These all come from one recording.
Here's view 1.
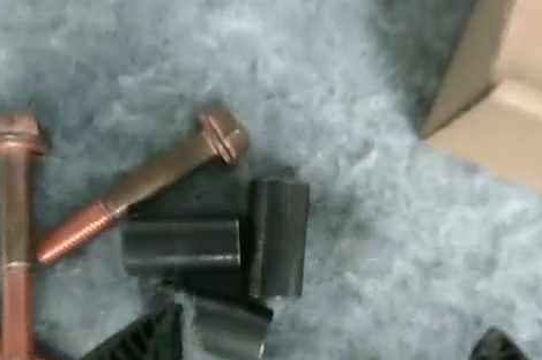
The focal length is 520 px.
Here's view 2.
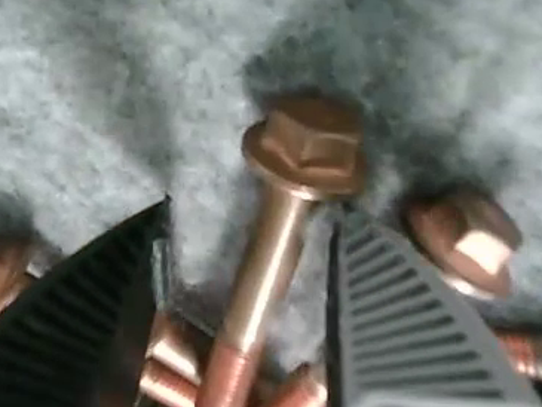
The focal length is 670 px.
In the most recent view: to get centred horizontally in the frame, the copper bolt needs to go left.
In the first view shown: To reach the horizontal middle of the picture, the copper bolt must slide right.
